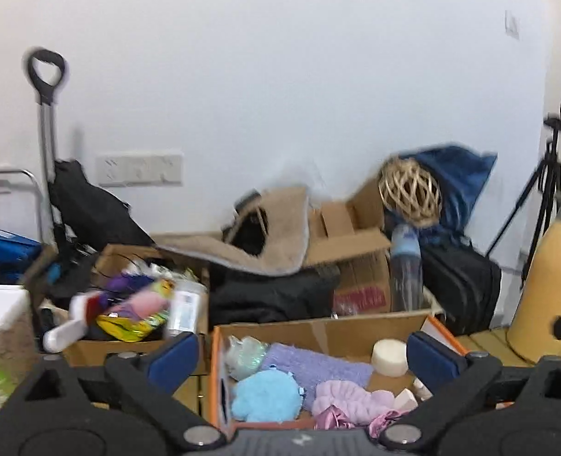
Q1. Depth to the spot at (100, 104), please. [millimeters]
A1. 851 millimeters

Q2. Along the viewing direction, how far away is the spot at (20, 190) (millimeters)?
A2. 852 millimeters

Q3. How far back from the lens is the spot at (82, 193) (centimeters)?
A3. 71 centimeters

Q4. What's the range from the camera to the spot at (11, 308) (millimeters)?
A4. 348 millimeters

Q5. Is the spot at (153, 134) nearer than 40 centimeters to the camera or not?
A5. no

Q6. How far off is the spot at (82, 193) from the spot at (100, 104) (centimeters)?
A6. 31 centimeters

